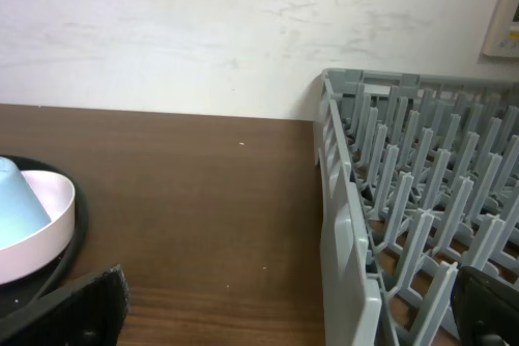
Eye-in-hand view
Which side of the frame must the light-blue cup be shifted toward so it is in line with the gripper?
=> right
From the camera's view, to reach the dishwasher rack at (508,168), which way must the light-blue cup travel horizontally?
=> right
